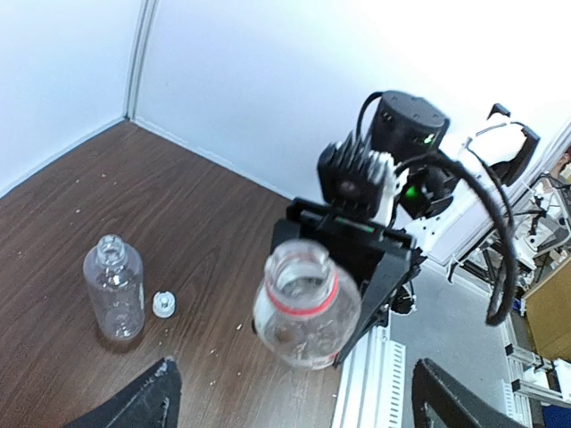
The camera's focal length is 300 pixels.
> Which half of the picture (left or right) would you mask so that the white cap seen at (163, 300) stays visible?
right
> If x were measured leftward from the right edge, which of the white cap seen at (163, 300) and the image centre would have the higher x, the object or the centre?
the object
> If horizontal pixel positions are counted from the image's left edge, is the labelled bottle seen at (111, 265)'s value larger or smaller than the gripper's?
smaller
> Where should a robot be, right or left of the labelled bottle seen at (111, 265), to push it away from the side edge of the picture it's nearest?
left
